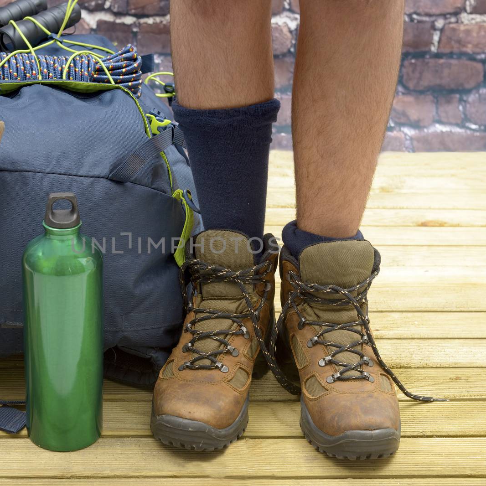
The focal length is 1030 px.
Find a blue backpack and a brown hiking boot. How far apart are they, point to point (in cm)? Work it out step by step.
Blue backpack: at (23, 178), depth ≈ 107.8 cm
Brown hiking boot: at (216, 341), depth ≈ 111.0 cm
Offset across the image ≈ 26.8 cm
Depth offset = 111.0 - 107.8 = 3.2 cm
Straight-line distance = sqrt(offset across the image^2 + depth offset^2) = sqrt(26.8^2 + 3.2^2) = 27.0 cm
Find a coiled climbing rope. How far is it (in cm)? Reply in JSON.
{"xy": [21, 68], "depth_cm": 123.7}
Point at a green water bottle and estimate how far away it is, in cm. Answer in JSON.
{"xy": [62, 333], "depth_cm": 100.7}
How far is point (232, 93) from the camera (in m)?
1.11
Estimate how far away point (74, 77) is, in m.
1.24
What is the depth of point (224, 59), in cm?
109.8
